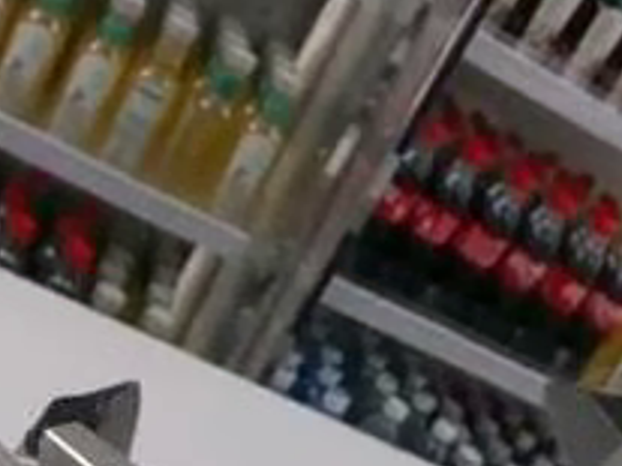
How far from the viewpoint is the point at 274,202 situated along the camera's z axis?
123.3cm

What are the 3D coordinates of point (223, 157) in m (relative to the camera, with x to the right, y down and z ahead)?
(-0.109, -0.095, 1.236)

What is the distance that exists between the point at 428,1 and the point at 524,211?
0.375 m

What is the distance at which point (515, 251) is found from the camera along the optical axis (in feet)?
4.412

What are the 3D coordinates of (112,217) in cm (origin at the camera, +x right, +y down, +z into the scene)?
(-28.3, -2.3, 140.9)

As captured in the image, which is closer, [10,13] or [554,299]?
[10,13]

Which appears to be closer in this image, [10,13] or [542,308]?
[10,13]

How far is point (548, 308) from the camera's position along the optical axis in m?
1.375

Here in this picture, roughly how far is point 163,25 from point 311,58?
0.367m

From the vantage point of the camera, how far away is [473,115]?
1.539m

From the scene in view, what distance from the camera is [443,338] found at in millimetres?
1339

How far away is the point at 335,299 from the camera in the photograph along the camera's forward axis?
1.291 metres

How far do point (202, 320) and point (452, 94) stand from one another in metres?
0.582

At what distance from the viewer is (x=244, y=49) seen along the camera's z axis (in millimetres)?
1232

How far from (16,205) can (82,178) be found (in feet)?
0.380

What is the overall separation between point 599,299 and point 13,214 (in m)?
0.791

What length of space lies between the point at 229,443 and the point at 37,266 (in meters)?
0.689

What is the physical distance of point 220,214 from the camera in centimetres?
124.5

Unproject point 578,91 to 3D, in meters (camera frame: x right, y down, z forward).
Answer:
(0.344, -0.183, 1.275)

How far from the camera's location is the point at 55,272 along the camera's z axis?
4.047 feet

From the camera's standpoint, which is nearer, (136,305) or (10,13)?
(10,13)
